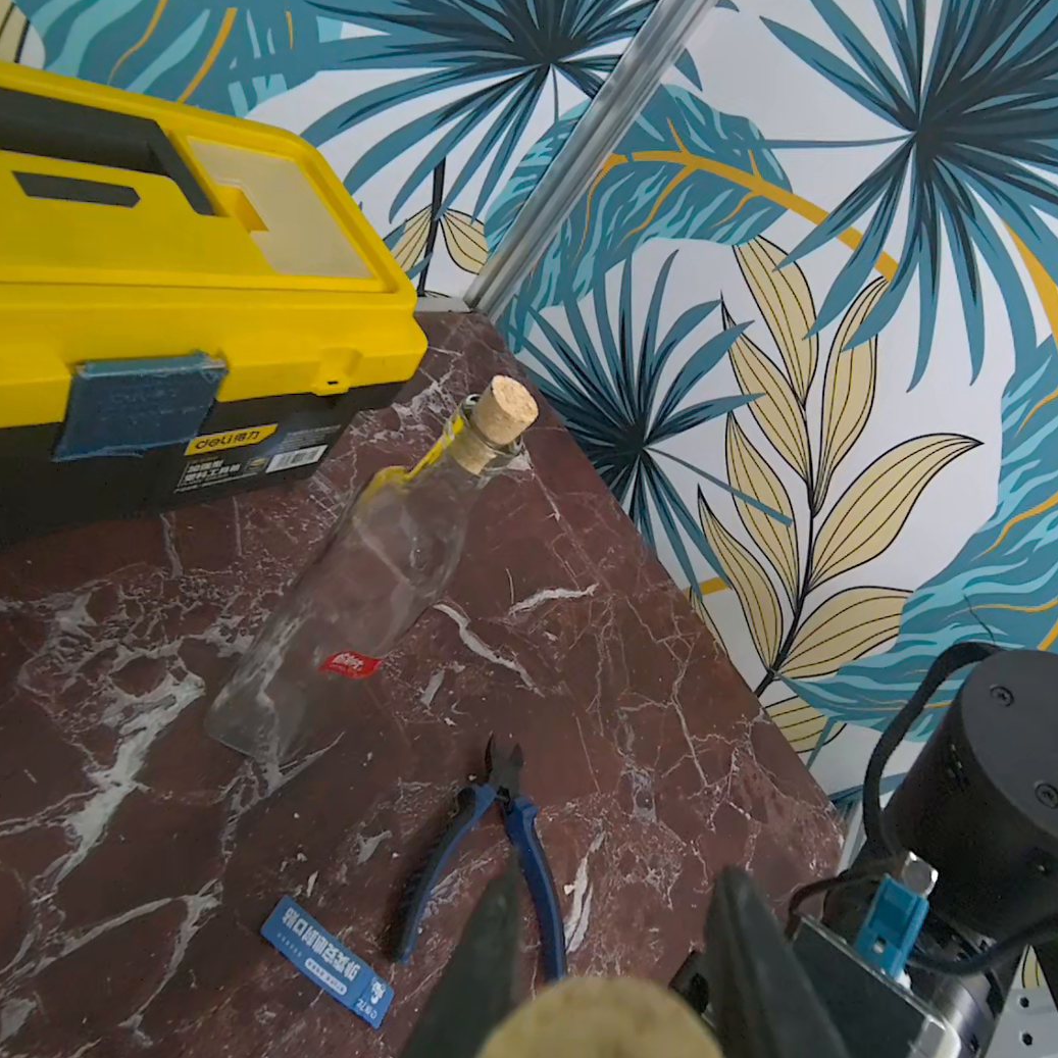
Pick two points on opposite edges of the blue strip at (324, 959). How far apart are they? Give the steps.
Physical size ≈ 8.0 cm
Endpoints: (271, 913), (386, 1013)
Apparent size = √((386 - 271)² + (1013 - 913)²) = 152 px
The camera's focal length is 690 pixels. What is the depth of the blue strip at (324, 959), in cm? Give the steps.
Distance = focal length · physical size / apparent size = 690 · 8.0 / 152 = 36.3 cm
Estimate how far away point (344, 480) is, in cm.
56.0
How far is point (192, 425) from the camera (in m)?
0.358
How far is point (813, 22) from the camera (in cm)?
64.7
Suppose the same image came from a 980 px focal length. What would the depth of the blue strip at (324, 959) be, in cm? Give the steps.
Distance = focal length · physical size / apparent size = 980 · 8.0 / 152 = 51.6 cm
